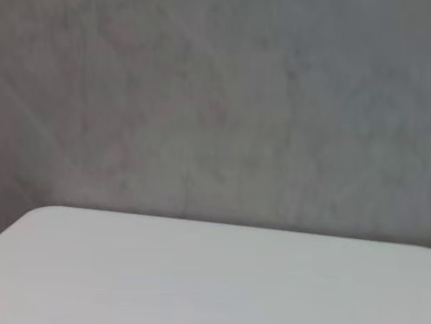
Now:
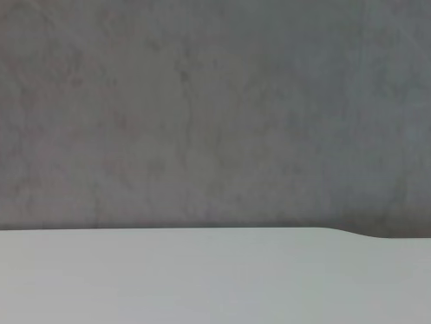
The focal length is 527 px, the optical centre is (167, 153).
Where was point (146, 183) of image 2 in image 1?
[238, 180]
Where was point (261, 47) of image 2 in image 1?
[377, 52]
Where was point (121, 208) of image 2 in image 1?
[210, 201]
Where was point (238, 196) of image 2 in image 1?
[333, 204]
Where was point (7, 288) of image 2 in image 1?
[99, 264]
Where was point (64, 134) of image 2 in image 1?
[163, 122]
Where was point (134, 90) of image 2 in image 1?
[238, 86]
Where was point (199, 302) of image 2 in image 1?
[288, 304]
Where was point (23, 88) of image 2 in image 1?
[130, 74]
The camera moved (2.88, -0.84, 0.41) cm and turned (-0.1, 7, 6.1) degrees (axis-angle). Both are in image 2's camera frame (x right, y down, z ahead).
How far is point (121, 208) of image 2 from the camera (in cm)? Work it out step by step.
In image 1: (210, 201)
Lens distortion: small
Corrected for the turn = (210, 201) rotated by (0.1, -7, -6.1) degrees = (150, 199)
Shift in x = 150 - 121 = 29 px
Pixels from centre = 150 - 167 = -17 px
Depth = (focal length * move right - pixels from centre * move ahead) / shift = (527 * 2.88 - (-17) * 0.41) / 29 = (1517.76 - (-6.97)) / 29 = 1524.73 / 29 = 52.6 cm
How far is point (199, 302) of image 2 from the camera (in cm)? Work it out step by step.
In image 1: (288, 304)
Lens distortion: small
Corrected for the turn = (288, 304) rotated by (0.1, -7, -6.1) degrees = (237, 290)
Shift in x = 237 - 199 = 38 px
Pixels from centre = 237 - 167 = 70 px
Depth = (focal length * move right - pixels from centre * move ahead) / shift = (527 * 2.88 - 70 * 0.41) / 38 = (1517.76 - 28.7) / 38 = 1489.06 / 38 = 39.2 cm
